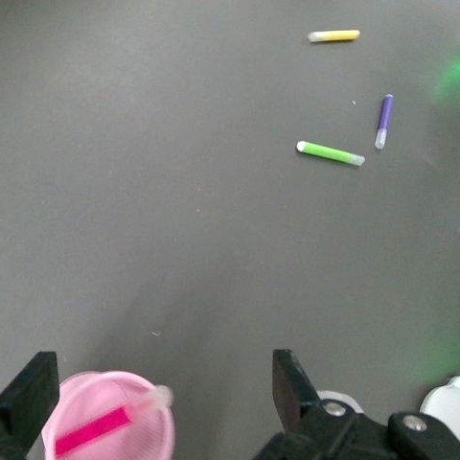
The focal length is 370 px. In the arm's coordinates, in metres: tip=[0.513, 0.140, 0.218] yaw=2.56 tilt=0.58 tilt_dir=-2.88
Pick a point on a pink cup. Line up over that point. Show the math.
Pink cup: at (89, 393)
Spot straight below the gripper: (89, 369)
Offset right in the image ≈ -0.003 m
Offset up in the image ≈ -0.020 m
Image right, in the arm's axes = (cos(yaw), sin(yaw)) = (cos(2.56), sin(2.56)) = (-0.836, 0.549)
Image up, in the arm's axes = (-sin(yaw), cos(yaw)) = (-0.549, -0.836)
Move = offset right × image right + offset up × image up = -0.003 × (-0.836, 0.549) + (-0.020) × (-0.549, -0.836) = (0.013, 0.015) m
New position = tip + move = (0.513, 0.140) + (0.013, 0.015) = (0.526, 0.155) m
Distance to move = √(0.013² + 0.015²) = 0.01985 m
Lined up already (within 0.02 m)? 0.01985 < 0.02, so yes
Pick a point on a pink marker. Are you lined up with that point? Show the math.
Pink marker: at (158, 398)
Spot straight below the gripper: (89, 369)
Offset right in the image ≈ 0.040 m
Offset up in the image ≈ -0.021 m
Image right, in the arm's axes = (cos(yaw), sin(yaw)) = (cos(2.56), sin(2.56)) = (-0.836, 0.549)
Image up, in the arm's axes = (-sin(yaw), cos(yaw)) = (-0.549, -0.836)
Move = offset right × image right + offset up × image up = 0.040 × (-0.836, 0.549) + (-0.021) × (-0.549, -0.836) = (-0.022, 0.040) m
New position = tip + move = (0.513, 0.140) + (-0.022, 0.040) = (0.491, 0.180) m
Distance to move = √((-0.022)² + 0.040²) = 0.046 m
Lined up (within 0.02 m)? 0.046 ≥ 0.02, so no
